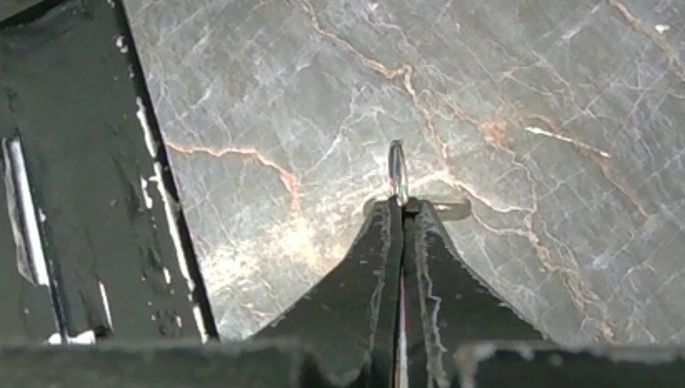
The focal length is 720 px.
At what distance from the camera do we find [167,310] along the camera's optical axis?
1.014 feet

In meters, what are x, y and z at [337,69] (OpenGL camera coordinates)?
(-0.002, 0.054, -0.307)

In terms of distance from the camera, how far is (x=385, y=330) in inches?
3.28

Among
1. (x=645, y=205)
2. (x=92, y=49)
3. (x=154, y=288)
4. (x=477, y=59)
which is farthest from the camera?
(x=92, y=49)

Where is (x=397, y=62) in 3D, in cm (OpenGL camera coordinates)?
(2.4, 5.6, -30.0)

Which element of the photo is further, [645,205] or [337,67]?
[337,67]

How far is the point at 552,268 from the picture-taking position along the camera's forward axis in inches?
10.50

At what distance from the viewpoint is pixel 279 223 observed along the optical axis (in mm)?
302

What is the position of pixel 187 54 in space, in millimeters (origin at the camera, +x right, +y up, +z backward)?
(-70, 64, -331)

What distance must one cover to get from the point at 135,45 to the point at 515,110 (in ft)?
0.59

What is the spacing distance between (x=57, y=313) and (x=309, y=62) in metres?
0.15

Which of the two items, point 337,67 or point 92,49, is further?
point 92,49

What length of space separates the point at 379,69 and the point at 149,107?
107 millimetres

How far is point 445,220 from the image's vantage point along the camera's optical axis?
28.2 centimetres

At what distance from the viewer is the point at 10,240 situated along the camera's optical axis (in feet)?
1.09

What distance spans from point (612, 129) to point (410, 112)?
0.08m

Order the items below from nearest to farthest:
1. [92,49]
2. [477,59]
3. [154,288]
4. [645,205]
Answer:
1. [645,205]
2. [477,59]
3. [154,288]
4. [92,49]

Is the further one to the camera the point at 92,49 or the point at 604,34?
the point at 92,49

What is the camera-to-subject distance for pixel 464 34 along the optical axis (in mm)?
294

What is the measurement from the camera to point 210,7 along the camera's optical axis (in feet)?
1.09

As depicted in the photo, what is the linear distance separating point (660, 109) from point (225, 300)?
189 mm

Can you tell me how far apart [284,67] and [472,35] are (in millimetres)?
83

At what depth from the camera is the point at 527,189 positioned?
0.28 metres
